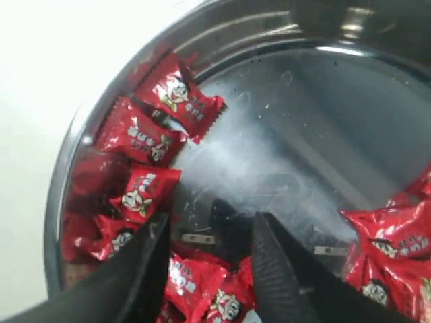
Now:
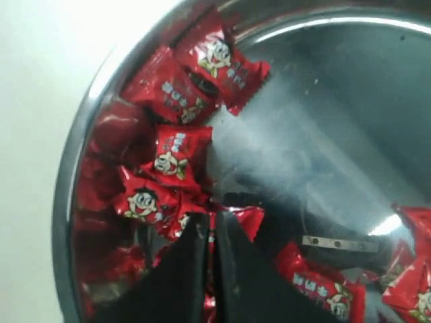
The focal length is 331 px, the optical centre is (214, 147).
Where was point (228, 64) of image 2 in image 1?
[186, 100]
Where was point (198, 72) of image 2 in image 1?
[160, 107]
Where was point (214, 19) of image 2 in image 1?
[171, 60]
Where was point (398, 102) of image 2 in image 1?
[338, 120]
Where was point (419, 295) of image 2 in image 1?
[363, 287]
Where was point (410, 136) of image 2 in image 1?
[350, 148]
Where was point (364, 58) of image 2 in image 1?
[306, 83]
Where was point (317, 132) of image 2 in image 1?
[272, 151]
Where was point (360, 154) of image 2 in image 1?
[310, 167]
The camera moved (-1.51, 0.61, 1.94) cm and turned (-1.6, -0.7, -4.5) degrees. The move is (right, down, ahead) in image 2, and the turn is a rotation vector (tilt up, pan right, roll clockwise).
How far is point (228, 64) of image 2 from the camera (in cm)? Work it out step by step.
Same point in image 1: (186, 100)
Lens distortion: small
With the camera's turn undone = (186, 100) rotated by (1.6, 0.7, 4.5) degrees = (194, 89)
Disparity in x = 194 - 228 = -34 px
Pixels from centre = 194 - 214 = -20 px
Depth = (focal length * move right - pixels from centre * move ahead) / disparity = (331 * (-1.51) - (-20) * 1.94) / (-34) = (-499.81 - (-38.8)) / (-34) = -461.01 / (-34) = 13.6 cm
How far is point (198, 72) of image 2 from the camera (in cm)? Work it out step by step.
Same point in image 1: (160, 107)
Lens distortion: small
With the camera's turn undone = (160, 107) rotated by (1.6, 0.7, 4.5) degrees = (168, 94)
Disparity in x = 168 - 198 = -30 px
Pixels from centre = 168 - 214 = -46 px
Depth = (focal length * move right - pixels from centre * move ahead) / disparity = (331 * (-1.51) - (-46) * 1.94) / (-30) = (-499.81 - (-89.24)) / (-30) = -410.57 / (-30) = 13.7 cm
